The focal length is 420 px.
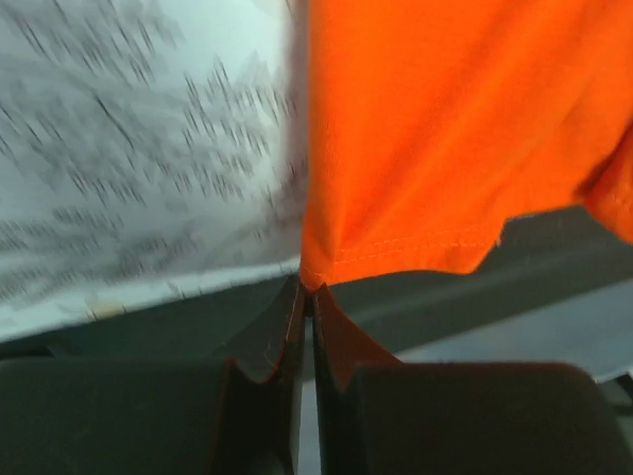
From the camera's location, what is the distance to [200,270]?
14.7cm

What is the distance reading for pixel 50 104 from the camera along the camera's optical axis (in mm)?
88

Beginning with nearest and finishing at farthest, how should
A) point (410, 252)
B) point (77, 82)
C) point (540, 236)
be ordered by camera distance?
point (77, 82), point (410, 252), point (540, 236)

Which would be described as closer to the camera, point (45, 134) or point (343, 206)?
point (45, 134)

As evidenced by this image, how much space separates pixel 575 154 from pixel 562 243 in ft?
0.285

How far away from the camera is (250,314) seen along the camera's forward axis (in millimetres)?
181

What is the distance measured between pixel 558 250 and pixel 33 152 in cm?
24.7

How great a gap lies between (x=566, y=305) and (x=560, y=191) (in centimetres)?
18.5

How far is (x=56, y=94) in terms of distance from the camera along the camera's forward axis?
87 mm

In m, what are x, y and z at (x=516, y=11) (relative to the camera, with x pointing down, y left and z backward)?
(-0.058, -0.051, -0.105)

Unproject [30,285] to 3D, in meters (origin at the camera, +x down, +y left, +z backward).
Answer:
(0.015, 0.088, -0.126)

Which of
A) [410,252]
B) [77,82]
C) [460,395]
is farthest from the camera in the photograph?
[410,252]

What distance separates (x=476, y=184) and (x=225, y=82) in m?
0.095

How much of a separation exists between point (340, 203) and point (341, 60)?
0.143 feet

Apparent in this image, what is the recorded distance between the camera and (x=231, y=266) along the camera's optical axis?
0.497 ft

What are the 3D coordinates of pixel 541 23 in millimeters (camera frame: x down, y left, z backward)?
(-57, -60, -110)

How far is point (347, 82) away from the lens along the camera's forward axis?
0.335 feet

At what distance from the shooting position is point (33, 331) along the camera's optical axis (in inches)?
5.61

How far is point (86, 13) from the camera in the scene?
0.256 feet

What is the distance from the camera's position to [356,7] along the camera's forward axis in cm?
9.0

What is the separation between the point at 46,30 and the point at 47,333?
0.361ft

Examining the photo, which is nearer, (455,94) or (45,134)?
(45,134)

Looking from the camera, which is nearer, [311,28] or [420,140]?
[311,28]
